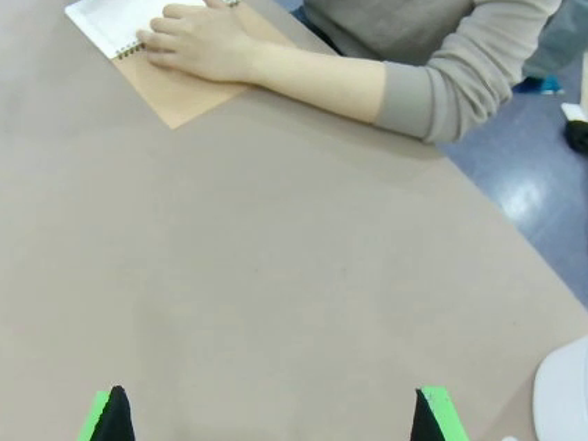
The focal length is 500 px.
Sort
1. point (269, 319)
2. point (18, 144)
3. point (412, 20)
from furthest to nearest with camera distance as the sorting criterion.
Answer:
1. point (412, 20)
2. point (18, 144)
3. point (269, 319)

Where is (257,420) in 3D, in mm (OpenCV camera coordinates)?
(-32, 178, 424)

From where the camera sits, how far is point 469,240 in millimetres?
548

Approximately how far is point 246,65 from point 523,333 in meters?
0.434

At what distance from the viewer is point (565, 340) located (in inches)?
20.06

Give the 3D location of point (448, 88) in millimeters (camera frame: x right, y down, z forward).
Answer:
(178, -154, 553)

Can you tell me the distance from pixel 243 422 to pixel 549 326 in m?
0.354

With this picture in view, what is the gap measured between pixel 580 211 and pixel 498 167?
398mm

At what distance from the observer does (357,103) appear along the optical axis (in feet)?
1.851

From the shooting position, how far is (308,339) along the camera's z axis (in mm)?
467

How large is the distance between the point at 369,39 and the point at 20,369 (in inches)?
25.32

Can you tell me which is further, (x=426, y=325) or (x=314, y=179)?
(x=314, y=179)

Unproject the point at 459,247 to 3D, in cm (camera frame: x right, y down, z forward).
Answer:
(18.4, 2.8, 54.1)

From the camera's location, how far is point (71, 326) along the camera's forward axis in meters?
0.436

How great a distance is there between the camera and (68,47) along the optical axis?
593 millimetres

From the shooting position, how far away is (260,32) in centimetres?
64.6

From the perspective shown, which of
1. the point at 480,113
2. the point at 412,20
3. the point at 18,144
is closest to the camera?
the point at 18,144

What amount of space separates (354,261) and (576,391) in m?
0.257

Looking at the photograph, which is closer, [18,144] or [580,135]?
[18,144]

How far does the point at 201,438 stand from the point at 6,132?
0.410 metres

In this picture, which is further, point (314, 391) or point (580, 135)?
point (580, 135)

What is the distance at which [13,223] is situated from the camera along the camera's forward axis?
1.552ft

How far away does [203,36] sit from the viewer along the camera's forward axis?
1.867 feet
